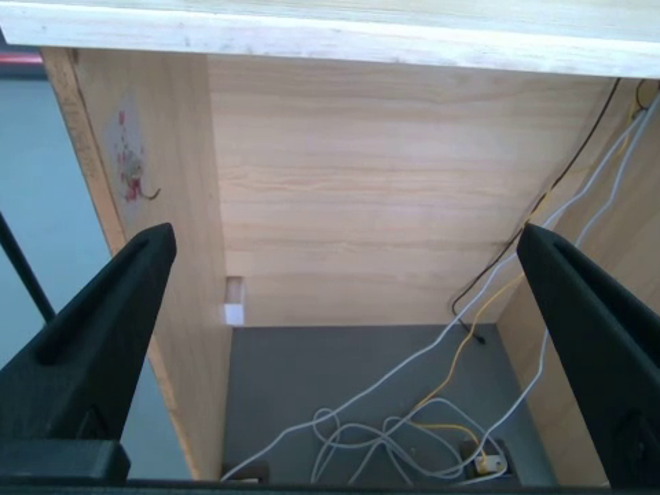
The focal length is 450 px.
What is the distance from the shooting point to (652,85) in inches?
32.04

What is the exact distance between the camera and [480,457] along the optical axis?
107.0 centimetres

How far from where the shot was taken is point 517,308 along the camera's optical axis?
1210 millimetres

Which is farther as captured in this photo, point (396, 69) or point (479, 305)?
point (479, 305)

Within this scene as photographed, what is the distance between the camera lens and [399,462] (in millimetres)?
1044

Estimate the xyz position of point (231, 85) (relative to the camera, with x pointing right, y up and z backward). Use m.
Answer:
(-0.157, 0.258, -0.755)

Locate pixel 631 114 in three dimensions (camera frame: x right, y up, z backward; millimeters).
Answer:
(533, 234, -848)

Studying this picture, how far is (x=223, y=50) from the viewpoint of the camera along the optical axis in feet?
0.69

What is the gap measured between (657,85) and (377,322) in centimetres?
78.1

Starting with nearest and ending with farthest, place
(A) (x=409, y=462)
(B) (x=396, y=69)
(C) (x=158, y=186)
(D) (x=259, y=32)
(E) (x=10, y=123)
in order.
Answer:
(D) (x=259, y=32) → (C) (x=158, y=186) → (B) (x=396, y=69) → (A) (x=409, y=462) → (E) (x=10, y=123)

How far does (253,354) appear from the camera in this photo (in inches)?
46.04

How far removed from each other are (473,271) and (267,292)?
50.6 centimetres

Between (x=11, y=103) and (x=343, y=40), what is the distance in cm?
209.6

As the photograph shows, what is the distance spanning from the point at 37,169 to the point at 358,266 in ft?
4.08

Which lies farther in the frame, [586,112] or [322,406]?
[322,406]

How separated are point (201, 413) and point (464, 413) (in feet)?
2.30

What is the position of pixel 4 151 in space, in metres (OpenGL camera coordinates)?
(-1.153, 0.338, -1.642)

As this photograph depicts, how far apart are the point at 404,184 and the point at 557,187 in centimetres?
32.1

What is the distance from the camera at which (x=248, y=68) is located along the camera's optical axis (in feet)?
2.43

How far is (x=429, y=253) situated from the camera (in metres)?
1.09

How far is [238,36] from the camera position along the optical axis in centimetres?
20.4

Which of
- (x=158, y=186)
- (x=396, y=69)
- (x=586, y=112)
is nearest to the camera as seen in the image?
(x=158, y=186)
